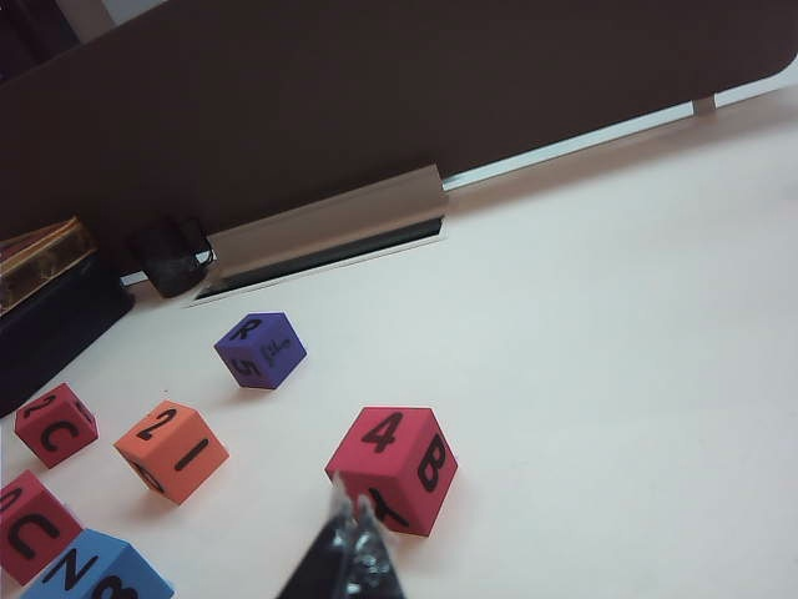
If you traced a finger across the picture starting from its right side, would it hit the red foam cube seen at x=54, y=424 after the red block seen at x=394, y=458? yes
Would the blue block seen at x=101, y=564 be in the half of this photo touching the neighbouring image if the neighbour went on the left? yes
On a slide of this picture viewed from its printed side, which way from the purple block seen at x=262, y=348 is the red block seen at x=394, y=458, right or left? right
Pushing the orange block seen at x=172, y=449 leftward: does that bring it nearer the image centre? no
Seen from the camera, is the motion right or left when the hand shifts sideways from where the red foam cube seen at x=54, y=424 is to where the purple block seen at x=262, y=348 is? right
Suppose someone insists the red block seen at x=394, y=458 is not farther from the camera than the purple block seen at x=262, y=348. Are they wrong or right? right
